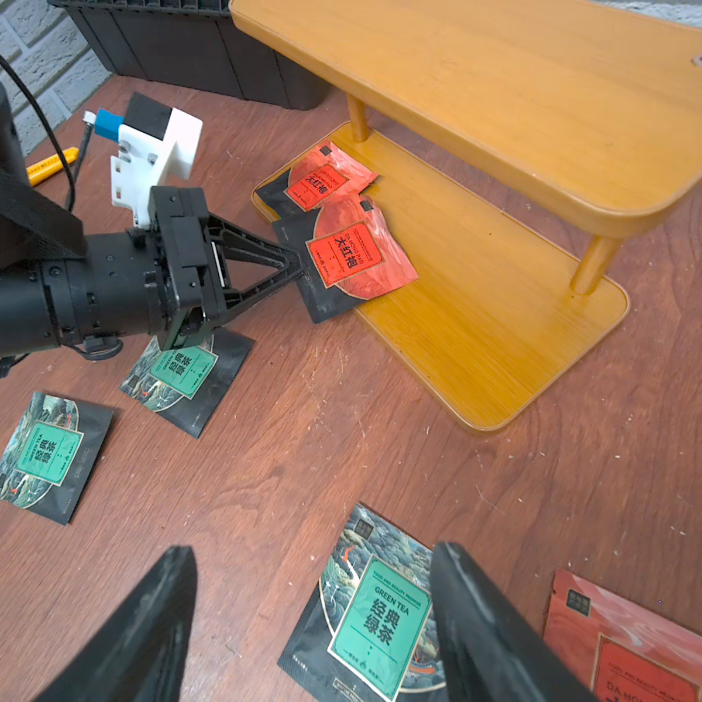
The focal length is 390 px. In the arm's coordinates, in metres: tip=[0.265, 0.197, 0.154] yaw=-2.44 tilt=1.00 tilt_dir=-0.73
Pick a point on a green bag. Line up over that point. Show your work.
Green bag: pixel (372, 613)
Where the gripper would land: (371, 581)
Error right in the picture ≈ 0.000 m
Error up in the picture ≈ -0.014 m
Picture right, in the arm's axes = (cos(yaw), sin(yaw)) = (cos(-2.44), sin(-2.44)) = (-0.764, -0.645)
Picture up, in the arm's axes = (-sin(yaw), cos(yaw)) = (0.645, -0.764)
Move = error right × picture right + error up × picture up = 0.000 × (-0.764, -0.645) + (-0.014) × (0.645, -0.764) = (-0.009, 0.011) m
Goal = tip + move = (0.265, 0.197) + (-0.009, 0.011) = (0.256, 0.208) m
Length of the move = √((-0.009)² + 0.011²) = 0.014 m
Already lined up (within 0.02 m)? 0.014 < 0.02, so yes
